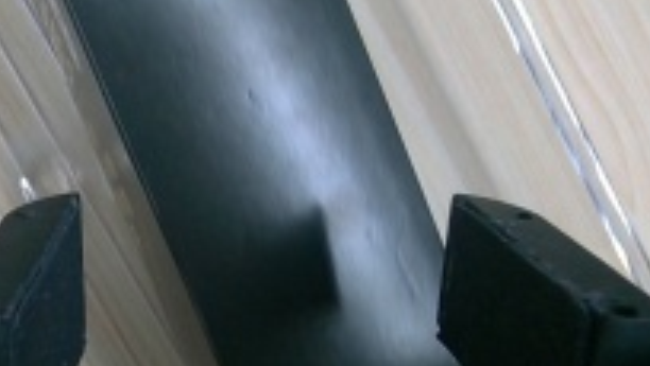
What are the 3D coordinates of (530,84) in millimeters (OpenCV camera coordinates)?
(60, -29, 221)

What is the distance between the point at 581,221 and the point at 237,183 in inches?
5.33

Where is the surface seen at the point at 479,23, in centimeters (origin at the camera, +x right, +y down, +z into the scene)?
(4.4, -4.7, 21.5)

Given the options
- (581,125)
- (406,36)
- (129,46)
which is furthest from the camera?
(581,125)

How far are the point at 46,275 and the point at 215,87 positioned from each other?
59 mm

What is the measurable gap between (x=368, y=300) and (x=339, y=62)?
0.046m

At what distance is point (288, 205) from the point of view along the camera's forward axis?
13.0cm

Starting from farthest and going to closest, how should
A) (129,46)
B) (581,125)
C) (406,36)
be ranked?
(581,125) > (406,36) > (129,46)

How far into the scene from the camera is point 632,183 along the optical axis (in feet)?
0.769

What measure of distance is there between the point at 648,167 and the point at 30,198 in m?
0.188

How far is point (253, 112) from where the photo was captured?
0.421 feet

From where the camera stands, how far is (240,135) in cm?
12.7

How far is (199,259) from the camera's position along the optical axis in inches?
4.92

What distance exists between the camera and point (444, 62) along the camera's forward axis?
0.209 meters

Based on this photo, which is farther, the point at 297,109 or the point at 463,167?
the point at 463,167

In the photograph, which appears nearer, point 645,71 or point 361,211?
point 361,211

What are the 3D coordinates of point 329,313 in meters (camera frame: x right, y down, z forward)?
(0.000, 0.025, 0.133)

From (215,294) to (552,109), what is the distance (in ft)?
0.451

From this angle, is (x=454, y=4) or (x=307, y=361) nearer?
(x=307, y=361)

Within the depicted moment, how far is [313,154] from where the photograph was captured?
0.432 feet

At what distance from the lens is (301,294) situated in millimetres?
131

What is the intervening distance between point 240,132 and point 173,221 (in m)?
0.021

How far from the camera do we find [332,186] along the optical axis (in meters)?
0.133
